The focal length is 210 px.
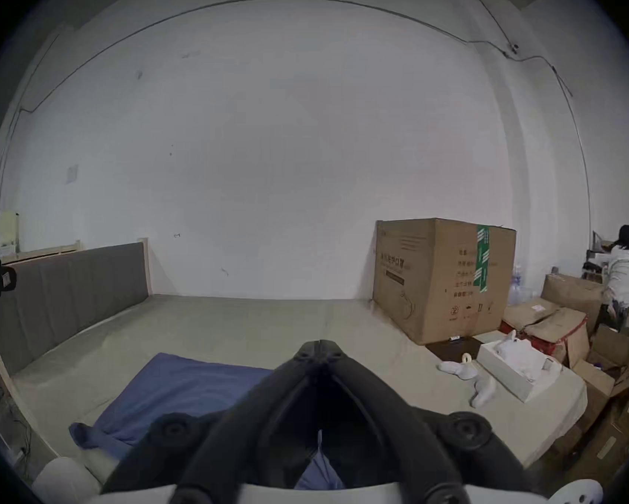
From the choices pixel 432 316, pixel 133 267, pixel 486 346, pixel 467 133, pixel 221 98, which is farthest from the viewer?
pixel 467 133

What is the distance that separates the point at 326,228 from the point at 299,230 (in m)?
0.158

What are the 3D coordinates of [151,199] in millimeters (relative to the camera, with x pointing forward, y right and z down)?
(1122, -1098, -360)

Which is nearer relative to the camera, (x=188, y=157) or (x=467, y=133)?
(x=188, y=157)

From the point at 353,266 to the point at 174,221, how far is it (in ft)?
3.871

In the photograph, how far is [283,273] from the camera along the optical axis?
126.1cm

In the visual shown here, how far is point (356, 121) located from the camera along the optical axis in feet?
3.903

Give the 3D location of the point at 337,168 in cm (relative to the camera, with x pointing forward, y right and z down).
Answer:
(121.9, 13.9, -50.4)

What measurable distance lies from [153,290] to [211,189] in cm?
80.8

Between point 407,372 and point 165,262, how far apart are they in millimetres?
1455

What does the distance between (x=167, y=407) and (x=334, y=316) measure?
0.828m

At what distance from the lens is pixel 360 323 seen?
944 millimetres

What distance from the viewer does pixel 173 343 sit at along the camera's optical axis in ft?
2.106

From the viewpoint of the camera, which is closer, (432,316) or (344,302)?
(432,316)

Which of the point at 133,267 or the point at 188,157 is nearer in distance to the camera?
the point at 133,267

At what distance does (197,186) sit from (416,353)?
4.712ft

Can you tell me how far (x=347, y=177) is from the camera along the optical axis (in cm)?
123.0

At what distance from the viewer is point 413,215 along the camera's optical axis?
1.296 meters

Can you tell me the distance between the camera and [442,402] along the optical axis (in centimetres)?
40.1

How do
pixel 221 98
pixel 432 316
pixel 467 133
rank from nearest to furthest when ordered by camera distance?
pixel 432 316 < pixel 221 98 < pixel 467 133

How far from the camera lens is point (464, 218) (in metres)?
1.336

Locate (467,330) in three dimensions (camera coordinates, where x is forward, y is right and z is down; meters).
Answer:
(0.731, 0.671, 0.341)

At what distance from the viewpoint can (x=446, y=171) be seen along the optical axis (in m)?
1.276
